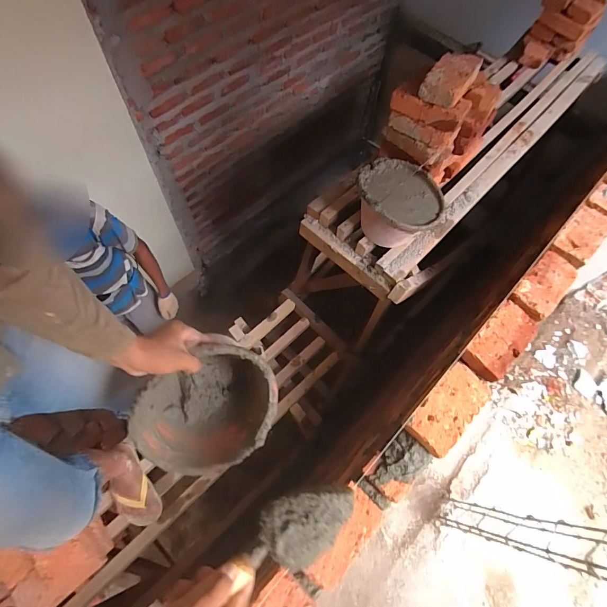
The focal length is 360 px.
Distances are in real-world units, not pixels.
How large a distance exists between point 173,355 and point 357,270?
73.1 cm

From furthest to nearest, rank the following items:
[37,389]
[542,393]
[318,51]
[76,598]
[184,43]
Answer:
[542,393]
[318,51]
[184,43]
[76,598]
[37,389]

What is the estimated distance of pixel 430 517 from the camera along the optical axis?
77.43 inches

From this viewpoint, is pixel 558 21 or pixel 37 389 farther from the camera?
pixel 558 21

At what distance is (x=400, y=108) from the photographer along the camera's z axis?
0.990 metres

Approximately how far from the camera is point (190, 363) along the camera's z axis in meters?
0.532

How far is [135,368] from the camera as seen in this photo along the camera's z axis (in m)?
0.500

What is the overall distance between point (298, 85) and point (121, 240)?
135.7cm

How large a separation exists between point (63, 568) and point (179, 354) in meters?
0.772

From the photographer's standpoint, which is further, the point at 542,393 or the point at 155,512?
the point at 542,393

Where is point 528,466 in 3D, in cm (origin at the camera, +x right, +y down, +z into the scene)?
(129.8, 93.8, 207.3)

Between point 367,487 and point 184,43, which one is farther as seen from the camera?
point 184,43

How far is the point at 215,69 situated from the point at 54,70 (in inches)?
24.00

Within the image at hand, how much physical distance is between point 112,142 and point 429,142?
1.322 metres

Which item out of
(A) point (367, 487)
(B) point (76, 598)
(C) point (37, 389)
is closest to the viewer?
(C) point (37, 389)

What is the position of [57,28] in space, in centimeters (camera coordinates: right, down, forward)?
(-82.9, -92.5, 121.3)

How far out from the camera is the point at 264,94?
1.870 metres

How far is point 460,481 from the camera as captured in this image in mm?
2069

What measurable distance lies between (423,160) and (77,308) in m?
0.971

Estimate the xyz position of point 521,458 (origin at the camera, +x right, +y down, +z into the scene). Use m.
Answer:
(1.271, 0.904, 2.099)

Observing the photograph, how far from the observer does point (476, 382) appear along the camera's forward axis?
79.4 cm

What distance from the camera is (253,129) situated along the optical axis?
1966 mm

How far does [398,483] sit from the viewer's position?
77.3cm
